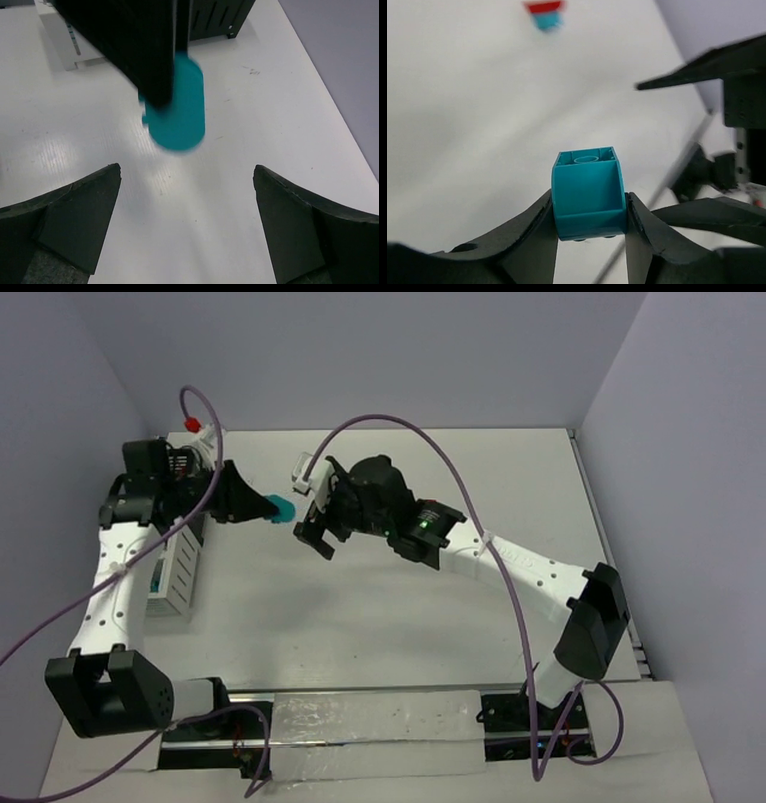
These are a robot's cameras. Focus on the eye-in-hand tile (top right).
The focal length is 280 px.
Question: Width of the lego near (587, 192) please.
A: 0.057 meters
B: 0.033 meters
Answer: B

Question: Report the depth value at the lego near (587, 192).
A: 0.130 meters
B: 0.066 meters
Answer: A

